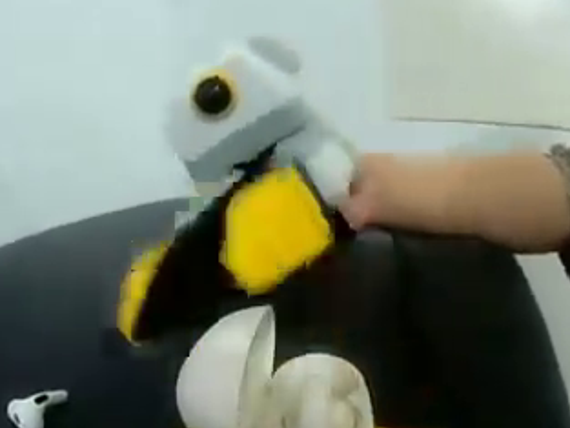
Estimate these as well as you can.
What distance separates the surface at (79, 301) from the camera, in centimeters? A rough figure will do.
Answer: about 27 cm
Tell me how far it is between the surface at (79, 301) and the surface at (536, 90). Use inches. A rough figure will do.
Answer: about 28 in
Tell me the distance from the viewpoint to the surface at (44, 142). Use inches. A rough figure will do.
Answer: about 23 in
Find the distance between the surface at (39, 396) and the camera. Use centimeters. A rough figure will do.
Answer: about 13 cm
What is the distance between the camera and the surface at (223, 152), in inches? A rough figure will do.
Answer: about 8 in
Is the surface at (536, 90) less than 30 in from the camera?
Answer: yes
